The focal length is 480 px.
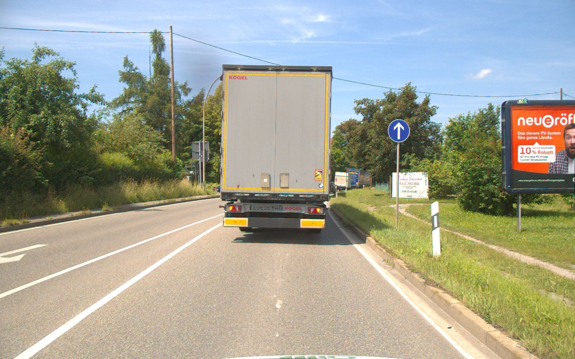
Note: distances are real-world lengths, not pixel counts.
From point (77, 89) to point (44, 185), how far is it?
4.79 metres

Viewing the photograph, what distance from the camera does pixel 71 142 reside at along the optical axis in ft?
62.3

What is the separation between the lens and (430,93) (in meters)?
37.2

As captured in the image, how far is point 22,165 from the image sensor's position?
16782 mm

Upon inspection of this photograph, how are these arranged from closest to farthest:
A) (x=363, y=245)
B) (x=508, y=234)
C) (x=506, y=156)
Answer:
(x=363, y=245), (x=508, y=234), (x=506, y=156)

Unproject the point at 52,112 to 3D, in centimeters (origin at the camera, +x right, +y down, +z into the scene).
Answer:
(-959, -245, 1936)

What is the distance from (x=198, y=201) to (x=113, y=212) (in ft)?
36.4

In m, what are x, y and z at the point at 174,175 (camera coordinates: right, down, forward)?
(-8.76, -0.08, 35.95)

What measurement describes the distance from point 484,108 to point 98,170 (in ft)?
127

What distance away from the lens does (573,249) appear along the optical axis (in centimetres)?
1199

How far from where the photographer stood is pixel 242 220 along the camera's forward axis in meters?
11.3

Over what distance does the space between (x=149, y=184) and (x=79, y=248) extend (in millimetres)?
17368

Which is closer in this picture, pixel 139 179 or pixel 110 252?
pixel 110 252

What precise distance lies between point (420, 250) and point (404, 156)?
1188 inches

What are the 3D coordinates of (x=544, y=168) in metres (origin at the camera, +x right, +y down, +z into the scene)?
(8.06, -0.24, 15.49)

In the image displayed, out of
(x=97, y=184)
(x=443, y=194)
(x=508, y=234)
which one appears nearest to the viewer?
(x=508, y=234)

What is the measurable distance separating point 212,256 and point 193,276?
191cm

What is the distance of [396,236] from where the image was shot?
10655 mm

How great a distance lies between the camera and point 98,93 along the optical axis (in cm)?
2038

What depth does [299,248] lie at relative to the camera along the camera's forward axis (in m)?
10.7

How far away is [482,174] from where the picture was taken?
21955mm

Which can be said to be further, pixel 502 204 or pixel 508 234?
pixel 502 204

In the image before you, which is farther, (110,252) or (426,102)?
(426,102)
